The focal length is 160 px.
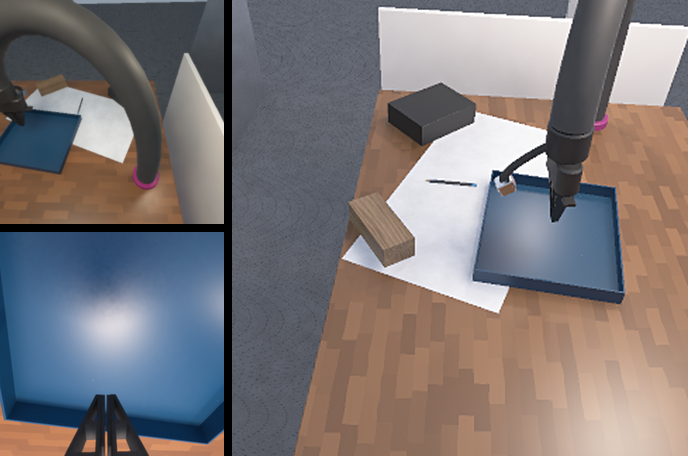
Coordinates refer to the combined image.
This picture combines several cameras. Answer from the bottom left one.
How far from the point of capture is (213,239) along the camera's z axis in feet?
0.41

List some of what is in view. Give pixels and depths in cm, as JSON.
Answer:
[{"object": "tray", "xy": [122, 326], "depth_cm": 16.4}]

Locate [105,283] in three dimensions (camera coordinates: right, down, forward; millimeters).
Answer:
(-6, -53, 140)

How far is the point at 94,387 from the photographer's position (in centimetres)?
21.4

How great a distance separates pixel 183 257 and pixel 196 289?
32mm

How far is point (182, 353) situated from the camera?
0.605 feet

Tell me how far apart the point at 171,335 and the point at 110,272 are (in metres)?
0.09

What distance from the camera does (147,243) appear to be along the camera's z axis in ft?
0.41

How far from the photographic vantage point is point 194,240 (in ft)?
0.41

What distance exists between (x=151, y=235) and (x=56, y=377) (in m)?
0.18

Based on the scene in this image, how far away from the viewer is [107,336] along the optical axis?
17.0 cm

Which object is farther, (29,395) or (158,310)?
(29,395)

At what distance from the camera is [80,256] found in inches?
5.05

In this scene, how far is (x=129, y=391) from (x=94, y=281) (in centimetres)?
14.9

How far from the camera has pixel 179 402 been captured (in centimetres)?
23.3

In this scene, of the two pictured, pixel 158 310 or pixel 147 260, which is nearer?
pixel 147 260

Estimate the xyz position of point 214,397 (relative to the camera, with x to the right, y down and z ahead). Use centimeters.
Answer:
(14.3, 7.5, 22.9)
